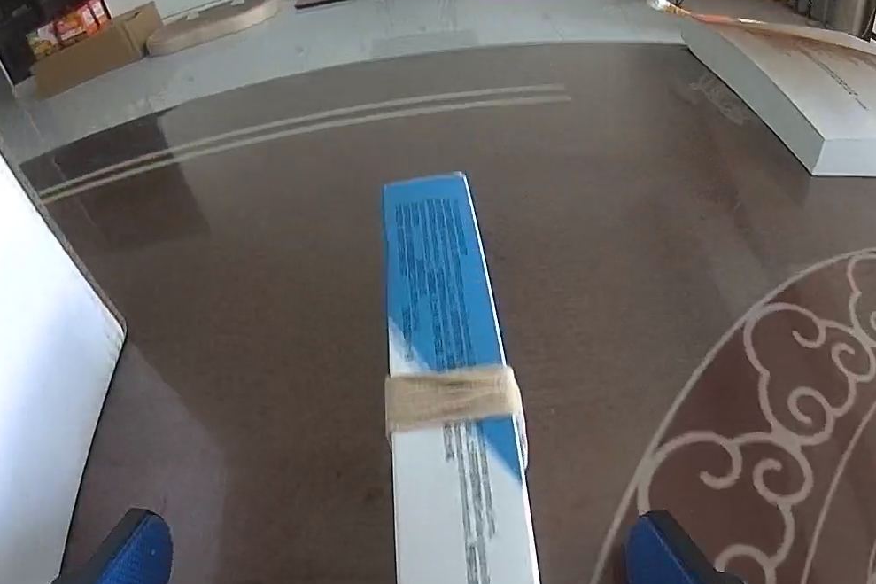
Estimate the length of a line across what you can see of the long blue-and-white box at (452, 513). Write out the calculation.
Actual span: about 2.2 cm
Edges: (394, 517), (529, 510)
Span in pixels = sqrt((529 - 394)^2 + (517 - 510)^2) = 135 px
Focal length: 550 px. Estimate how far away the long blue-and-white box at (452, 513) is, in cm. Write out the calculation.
Distance = focal length * actual span / span in pixels = 550 * 2.2 / 135 = 9.0 cm
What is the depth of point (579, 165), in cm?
20.2
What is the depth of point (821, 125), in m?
0.170
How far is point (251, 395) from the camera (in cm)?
16.2
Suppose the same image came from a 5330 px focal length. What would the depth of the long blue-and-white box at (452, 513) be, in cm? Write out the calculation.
Distance = focal length * actual span / span in pixels = 5330 * 2.2 / 135 = 86.9 cm
